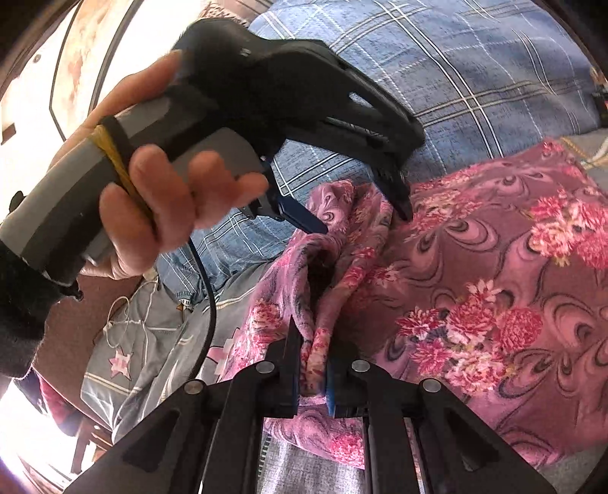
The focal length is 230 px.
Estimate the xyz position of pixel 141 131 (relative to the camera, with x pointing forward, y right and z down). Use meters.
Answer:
(0.065, -0.064, -0.050)

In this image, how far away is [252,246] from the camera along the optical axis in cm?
46.4

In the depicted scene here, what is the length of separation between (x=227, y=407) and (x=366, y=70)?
1.106 feet

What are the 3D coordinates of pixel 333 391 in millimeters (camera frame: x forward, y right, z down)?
(71, 10, 46)

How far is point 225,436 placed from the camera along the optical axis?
4.5 centimetres

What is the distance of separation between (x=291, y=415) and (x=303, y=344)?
3.6 centimetres

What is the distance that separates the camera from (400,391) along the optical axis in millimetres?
66

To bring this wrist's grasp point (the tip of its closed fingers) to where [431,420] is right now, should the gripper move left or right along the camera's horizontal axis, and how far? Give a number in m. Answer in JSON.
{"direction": "right", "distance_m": 0.037}

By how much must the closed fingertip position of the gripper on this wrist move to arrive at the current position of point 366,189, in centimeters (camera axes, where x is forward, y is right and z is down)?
(13.3, 7.2, -11.7)

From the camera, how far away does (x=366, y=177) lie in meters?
0.307

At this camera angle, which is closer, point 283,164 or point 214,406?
point 214,406

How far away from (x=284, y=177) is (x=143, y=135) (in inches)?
12.34

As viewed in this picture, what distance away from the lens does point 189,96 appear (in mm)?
75

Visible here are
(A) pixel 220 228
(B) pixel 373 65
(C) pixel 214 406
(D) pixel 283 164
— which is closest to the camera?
(C) pixel 214 406

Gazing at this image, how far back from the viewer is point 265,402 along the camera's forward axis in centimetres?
6.5

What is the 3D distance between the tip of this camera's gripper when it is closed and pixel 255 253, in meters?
0.361

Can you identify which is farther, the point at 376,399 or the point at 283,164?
the point at 283,164

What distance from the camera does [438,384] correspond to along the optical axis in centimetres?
6.3

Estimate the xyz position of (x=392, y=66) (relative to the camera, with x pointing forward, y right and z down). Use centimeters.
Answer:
(19.8, 10.7, -23.3)

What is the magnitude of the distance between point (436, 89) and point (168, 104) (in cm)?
27.7

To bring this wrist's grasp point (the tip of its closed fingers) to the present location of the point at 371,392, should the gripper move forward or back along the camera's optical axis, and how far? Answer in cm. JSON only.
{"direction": "back", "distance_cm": 6.4}

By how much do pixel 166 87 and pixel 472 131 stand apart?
0.987ft

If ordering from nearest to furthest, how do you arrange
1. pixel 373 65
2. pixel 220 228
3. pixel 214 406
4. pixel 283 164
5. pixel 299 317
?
pixel 214 406 < pixel 299 317 < pixel 373 65 < pixel 283 164 < pixel 220 228

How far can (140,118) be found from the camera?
0.063m

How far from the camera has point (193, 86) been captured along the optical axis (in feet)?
0.242

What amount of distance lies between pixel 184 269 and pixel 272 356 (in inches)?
21.82

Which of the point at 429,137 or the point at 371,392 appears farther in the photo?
the point at 429,137
